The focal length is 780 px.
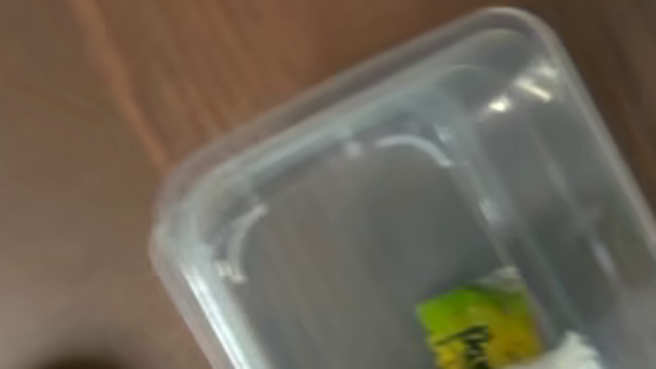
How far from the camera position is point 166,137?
32.2 centimetres

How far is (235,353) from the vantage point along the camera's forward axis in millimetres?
314

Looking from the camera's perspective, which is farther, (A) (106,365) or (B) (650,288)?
(A) (106,365)

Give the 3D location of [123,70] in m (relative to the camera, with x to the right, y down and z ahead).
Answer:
(-0.080, -0.045, 0.322)

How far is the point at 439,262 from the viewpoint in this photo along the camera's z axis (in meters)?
0.334

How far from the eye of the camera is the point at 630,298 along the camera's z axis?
0.284 metres

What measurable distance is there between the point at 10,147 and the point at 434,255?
17.3cm

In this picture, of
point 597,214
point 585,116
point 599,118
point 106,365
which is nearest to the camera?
point 585,116

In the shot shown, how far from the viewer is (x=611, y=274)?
28.3cm

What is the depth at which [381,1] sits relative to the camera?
0.348m

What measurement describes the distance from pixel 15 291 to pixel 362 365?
5.38 inches

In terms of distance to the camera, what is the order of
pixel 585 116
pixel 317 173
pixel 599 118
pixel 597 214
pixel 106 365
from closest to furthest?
pixel 585 116 → pixel 597 214 → pixel 106 365 → pixel 317 173 → pixel 599 118

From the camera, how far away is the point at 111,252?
0.312 meters

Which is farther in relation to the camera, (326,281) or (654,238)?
(326,281)

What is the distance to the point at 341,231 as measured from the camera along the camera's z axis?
328mm

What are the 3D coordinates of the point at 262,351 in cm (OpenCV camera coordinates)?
(-2.5, 6.7, 31.6)

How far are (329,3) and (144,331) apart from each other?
157mm

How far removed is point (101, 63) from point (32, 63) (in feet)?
0.083

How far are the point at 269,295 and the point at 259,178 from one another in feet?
0.156

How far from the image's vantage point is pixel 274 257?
321 millimetres

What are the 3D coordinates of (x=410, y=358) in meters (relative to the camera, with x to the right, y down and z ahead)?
(0.036, 0.074, 0.327)

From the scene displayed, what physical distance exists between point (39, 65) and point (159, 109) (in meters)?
0.047

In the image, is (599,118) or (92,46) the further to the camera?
(599,118)
